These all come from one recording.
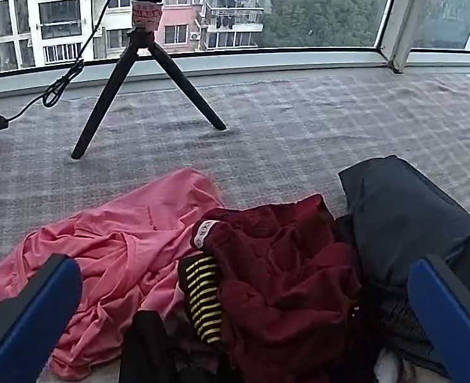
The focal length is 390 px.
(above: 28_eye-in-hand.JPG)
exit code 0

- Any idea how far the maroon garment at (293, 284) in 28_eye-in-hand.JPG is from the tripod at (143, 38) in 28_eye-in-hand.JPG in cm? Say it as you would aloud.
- thirty-five centimetres
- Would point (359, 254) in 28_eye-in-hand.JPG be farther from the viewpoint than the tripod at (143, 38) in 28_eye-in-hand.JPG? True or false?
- false
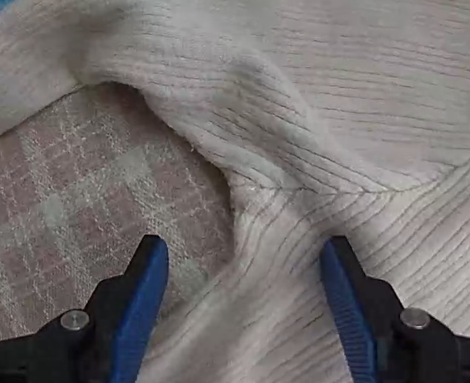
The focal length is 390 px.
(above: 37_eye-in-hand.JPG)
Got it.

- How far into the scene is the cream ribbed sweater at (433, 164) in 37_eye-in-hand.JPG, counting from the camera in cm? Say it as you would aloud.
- twelve centimetres
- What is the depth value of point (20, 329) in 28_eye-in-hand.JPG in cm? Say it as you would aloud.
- eight centimetres
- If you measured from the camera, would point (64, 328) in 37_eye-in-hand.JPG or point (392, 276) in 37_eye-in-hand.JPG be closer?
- point (64, 328) in 37_eye-in-hand.JPG
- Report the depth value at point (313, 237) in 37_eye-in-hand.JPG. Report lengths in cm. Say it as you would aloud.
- twelve centimetres
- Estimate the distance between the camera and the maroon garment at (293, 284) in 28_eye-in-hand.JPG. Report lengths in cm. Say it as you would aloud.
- thirty-two centimetres
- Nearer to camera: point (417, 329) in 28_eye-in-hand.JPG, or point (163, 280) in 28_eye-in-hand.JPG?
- point (417, 329) in 28_eye-in-hand.JPG
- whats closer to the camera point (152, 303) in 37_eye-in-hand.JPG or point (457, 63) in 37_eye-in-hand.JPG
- point (152, 303) in 37_eye-in-hand.JPG
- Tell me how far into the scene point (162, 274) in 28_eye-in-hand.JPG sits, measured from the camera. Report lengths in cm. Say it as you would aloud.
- thirty-four centimetres
